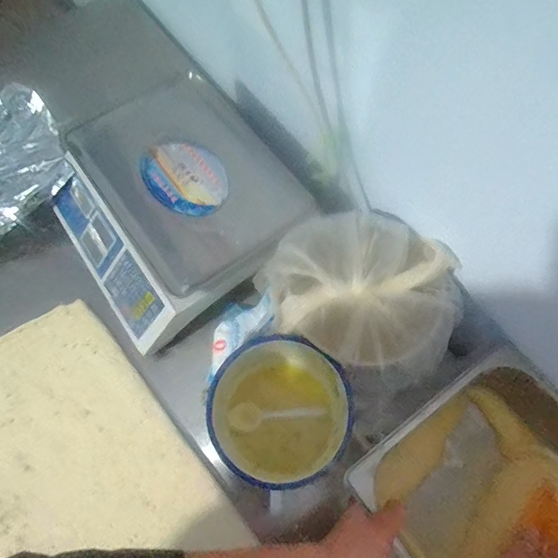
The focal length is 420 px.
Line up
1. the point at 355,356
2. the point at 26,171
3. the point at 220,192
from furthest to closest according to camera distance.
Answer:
the point at 26,171 → the point at 220,192 → the point at 355,356

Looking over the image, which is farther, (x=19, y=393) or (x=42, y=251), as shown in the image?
(x=42, y=251)

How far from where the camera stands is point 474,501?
542mm

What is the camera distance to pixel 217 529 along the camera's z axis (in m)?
0.533

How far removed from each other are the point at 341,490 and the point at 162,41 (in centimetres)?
103.8

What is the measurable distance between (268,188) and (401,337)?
0.906 feet

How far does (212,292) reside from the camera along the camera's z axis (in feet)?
1.907

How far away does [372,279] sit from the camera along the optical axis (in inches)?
19.54

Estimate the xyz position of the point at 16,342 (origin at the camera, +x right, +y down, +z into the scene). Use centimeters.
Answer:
(-38.9, 9.4, 62.8)

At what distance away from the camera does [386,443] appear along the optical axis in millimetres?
486

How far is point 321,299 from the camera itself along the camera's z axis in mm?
499

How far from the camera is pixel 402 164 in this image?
533 millimetres

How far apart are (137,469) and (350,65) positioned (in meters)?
0.571

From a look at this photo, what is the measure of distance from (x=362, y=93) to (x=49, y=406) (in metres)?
0.589

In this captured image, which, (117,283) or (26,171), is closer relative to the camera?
(117,283)

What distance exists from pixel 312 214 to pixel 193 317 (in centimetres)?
22.1

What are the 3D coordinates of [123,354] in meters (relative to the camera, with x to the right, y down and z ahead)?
(-0.226, 0.110, 0.619)

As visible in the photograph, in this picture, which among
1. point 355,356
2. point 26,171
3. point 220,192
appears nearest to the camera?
point 355,356

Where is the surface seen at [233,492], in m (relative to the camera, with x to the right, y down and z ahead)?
(-0.059, 0.276, 0.548)

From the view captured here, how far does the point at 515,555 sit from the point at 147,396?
1.532 feet

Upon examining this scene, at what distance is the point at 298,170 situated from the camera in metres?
0.636

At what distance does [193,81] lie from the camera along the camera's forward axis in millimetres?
679

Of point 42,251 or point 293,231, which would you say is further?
point 42,251
